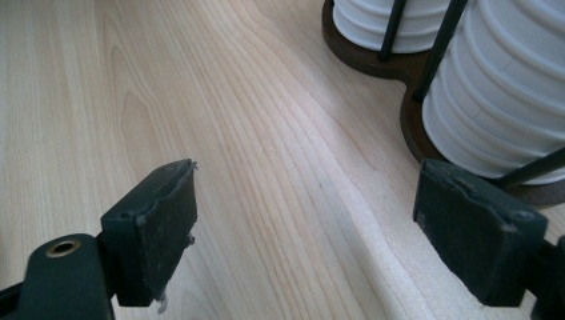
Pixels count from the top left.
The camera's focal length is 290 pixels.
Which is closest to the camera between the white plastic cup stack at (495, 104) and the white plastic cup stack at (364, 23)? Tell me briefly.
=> The white plastic cup stack at (495, 104), I think.
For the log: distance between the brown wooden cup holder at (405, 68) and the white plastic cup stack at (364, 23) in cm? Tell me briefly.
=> ~3.9 cm
